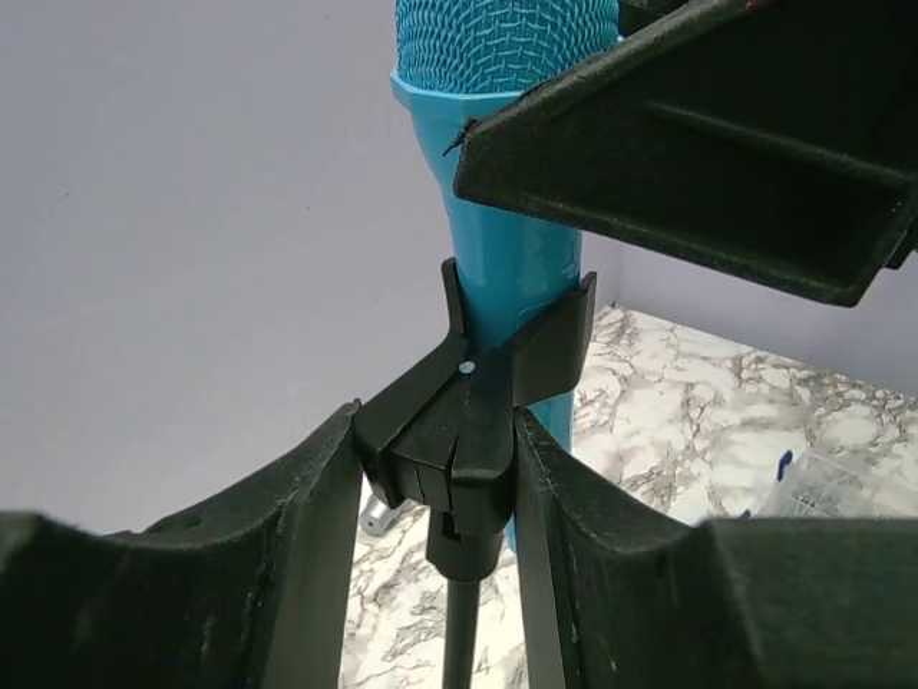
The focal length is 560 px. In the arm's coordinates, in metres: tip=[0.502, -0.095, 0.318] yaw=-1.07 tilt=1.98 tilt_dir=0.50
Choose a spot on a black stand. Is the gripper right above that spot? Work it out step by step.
Black stand: at (456, 431)
Spot straight below the gripper: (438, 422)
Error right in the image ~ 0.005 m
Error up in the image ~ -0.019 m
Image right, in the arm's axes = (cos(yaw), sin(yaw)) = (cos(-1.07), sin(-1.07)) = (0.480, -0.877)
Image up, in the arm's axes = (-sin(yaw), cos(yaw)) = (0.877, 0.480)
Move = error right * image right + error up * image up = 0.005 * (0.480, -0.877) + (-0.019) * (0.877, 0.480) = (-0.014, -0.014) m
New position = tip + move = (0.502, -0.095) + (-0.014, -0.014) = (0.488, -0.109) m
Distance to move = sqrt((-0.014)**2 + (-0.014)**2) = 0.01980 m
Lined up (within 0.02 m)? 0.01980 < 0.02, so yes
